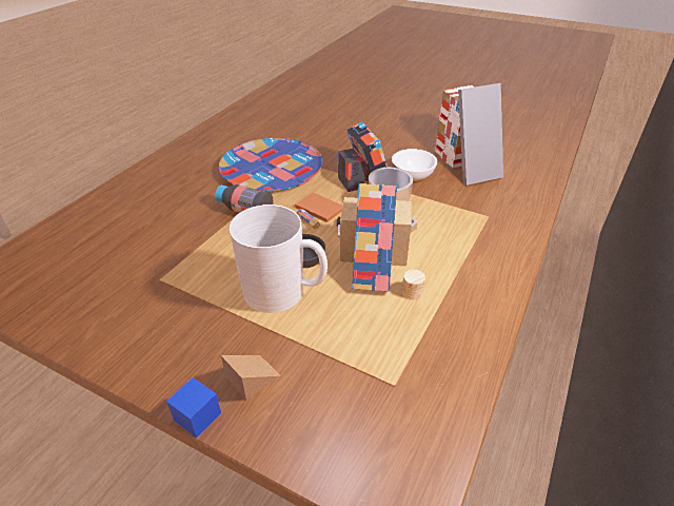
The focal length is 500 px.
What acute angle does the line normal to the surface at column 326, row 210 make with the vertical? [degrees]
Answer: about 1°
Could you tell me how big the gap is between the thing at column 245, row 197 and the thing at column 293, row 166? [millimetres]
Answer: about 22 mm
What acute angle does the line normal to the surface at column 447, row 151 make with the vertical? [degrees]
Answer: about 90°
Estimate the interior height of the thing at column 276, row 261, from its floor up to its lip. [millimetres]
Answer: about 115 mm
